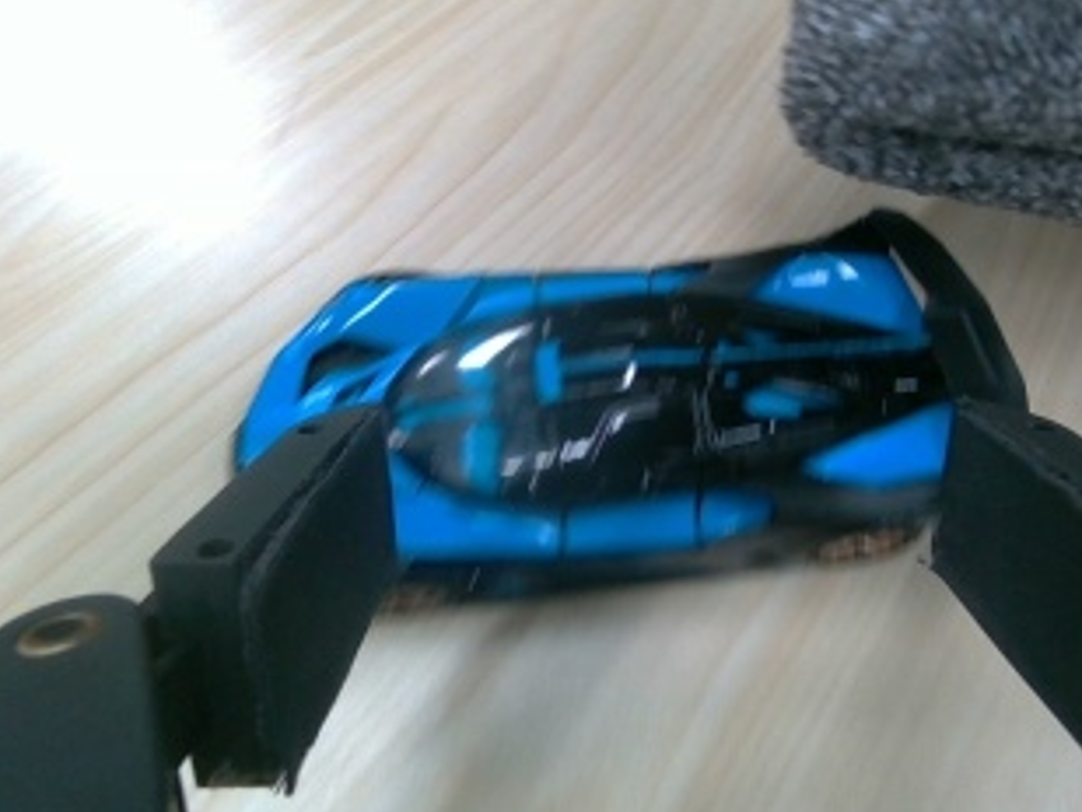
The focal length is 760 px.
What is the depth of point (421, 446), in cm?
13.7
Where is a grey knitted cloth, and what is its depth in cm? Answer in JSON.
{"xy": [985, 92], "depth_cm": 12.0}
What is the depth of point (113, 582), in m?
0.147
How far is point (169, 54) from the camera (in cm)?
22.1
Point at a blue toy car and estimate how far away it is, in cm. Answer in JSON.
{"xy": [667, 421], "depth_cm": 13.5}
